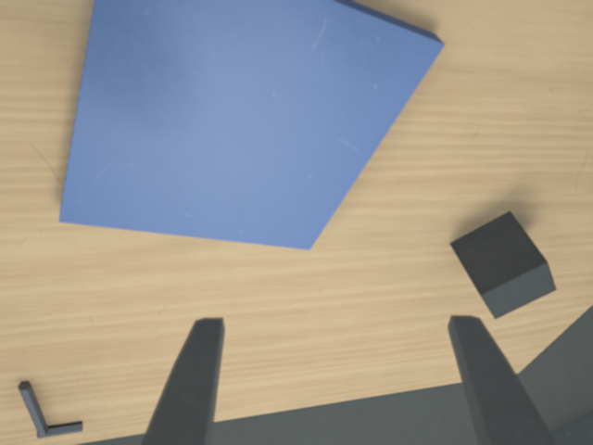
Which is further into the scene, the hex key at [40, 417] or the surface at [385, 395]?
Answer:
the surface at [385, 395]
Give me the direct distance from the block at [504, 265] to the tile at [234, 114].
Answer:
around 15.6 cm
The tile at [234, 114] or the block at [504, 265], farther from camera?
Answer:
the block
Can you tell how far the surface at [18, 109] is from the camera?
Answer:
around 14.9 cm
